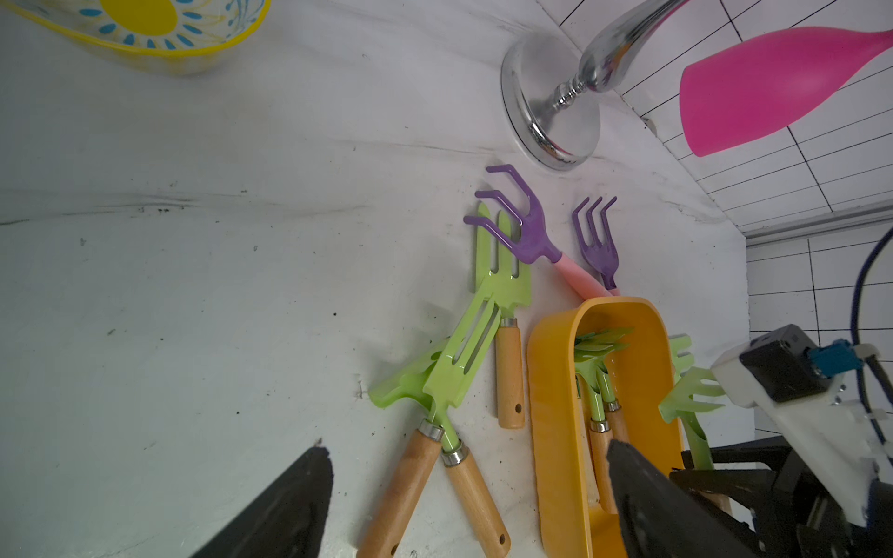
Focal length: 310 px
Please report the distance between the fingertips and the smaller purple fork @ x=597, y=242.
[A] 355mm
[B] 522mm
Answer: A
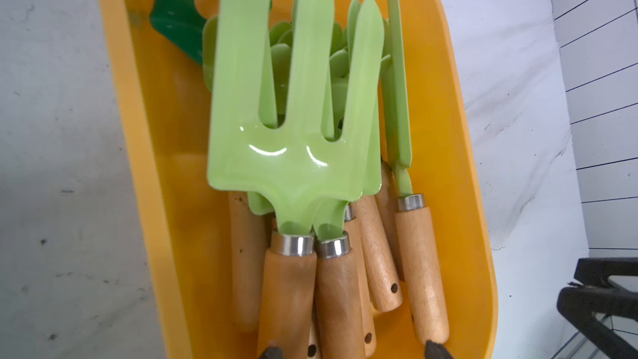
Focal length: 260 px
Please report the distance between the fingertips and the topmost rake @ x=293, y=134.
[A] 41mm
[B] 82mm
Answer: B
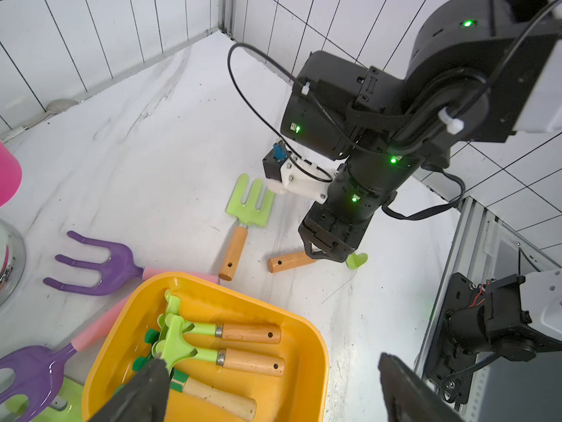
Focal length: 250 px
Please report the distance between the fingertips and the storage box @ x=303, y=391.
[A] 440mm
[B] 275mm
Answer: B
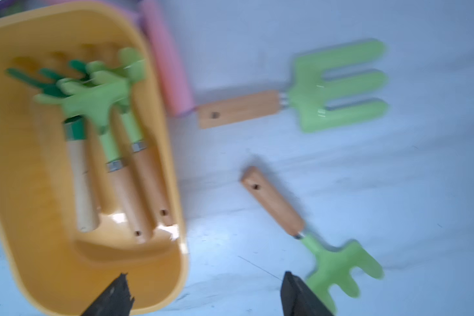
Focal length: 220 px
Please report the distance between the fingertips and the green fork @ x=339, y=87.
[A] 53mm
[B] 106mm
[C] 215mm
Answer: C
